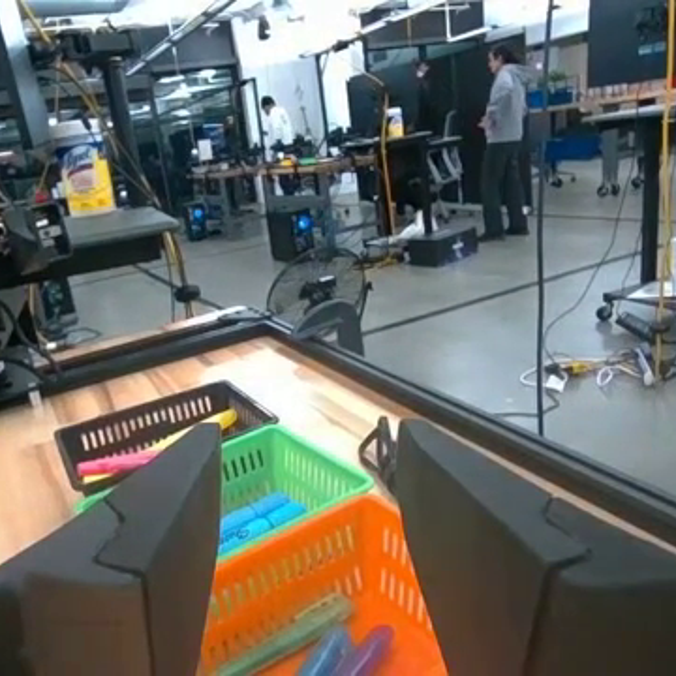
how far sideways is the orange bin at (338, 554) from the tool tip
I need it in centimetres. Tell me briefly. 3.6 centimetres to the right, roughly.
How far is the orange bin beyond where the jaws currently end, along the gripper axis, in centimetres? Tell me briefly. Estimated 18.0 centimetres.
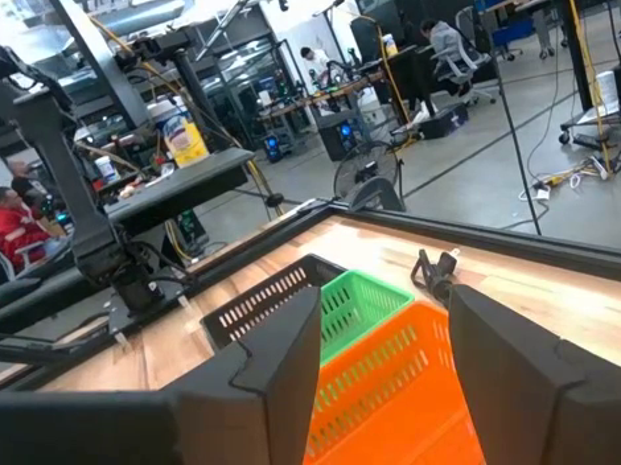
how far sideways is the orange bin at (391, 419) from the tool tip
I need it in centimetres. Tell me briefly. 2.2 centimetres to the right, roughly.
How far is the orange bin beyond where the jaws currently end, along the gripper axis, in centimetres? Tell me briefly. Estimated 15.0 centimetres.
